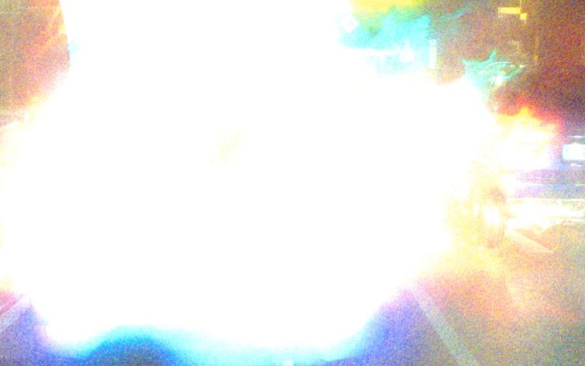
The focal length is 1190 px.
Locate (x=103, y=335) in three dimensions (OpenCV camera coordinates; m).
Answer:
(-0.86, 0.66, 5.51)

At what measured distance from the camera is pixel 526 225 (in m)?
10.7

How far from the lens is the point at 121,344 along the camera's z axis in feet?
17.7

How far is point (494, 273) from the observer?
34.1 ft

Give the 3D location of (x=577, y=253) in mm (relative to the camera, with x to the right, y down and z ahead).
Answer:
(2567, 600, 10831)

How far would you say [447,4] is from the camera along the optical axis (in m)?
49.1

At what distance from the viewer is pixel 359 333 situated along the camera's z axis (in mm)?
5496

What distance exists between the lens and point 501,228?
423 inches

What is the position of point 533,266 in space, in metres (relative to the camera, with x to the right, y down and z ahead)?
(2.12, 0.69, 10.59)

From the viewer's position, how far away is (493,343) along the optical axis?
7319 millimetres

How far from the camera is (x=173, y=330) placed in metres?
5.43

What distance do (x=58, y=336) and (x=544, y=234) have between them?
6.22 meters

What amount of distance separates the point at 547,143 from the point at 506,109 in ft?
1.54

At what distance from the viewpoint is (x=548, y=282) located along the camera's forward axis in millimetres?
9848

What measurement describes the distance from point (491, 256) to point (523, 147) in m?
0.98

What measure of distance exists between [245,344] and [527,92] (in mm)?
5992

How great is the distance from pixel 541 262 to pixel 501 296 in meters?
1.98
